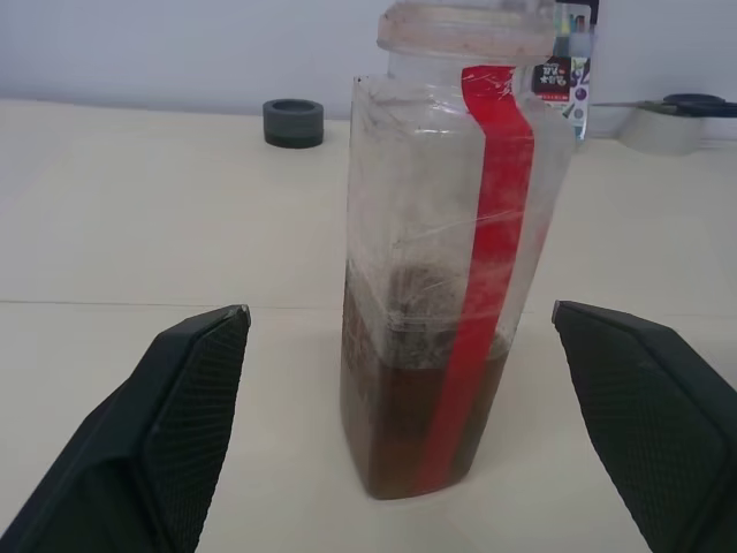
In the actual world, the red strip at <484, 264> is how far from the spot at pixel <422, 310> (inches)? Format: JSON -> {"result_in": 0.8}
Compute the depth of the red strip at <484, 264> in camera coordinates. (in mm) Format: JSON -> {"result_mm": 116}
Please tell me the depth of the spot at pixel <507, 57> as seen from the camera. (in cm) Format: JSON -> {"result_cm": 10.0}
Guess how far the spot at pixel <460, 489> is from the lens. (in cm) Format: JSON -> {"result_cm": 17.2}
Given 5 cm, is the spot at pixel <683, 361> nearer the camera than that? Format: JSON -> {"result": false}
